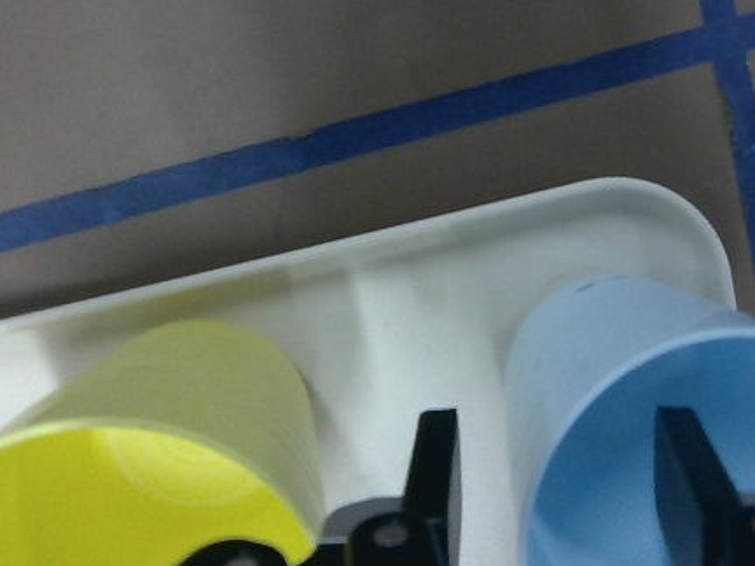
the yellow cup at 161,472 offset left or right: Left: 0.100 metres.
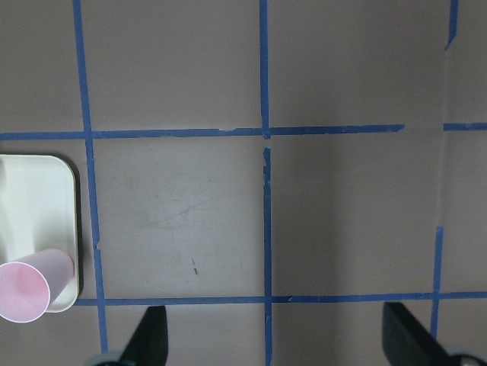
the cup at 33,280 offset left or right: Left: 0.304 metres.
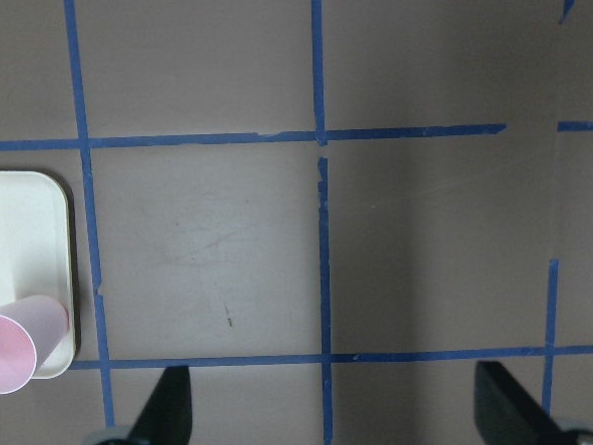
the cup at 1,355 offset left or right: Left: 0.306 metres.
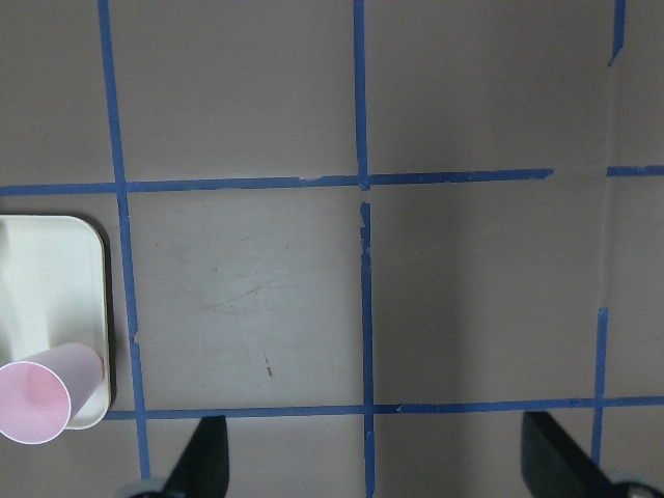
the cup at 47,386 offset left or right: Left: 0.302 metres.
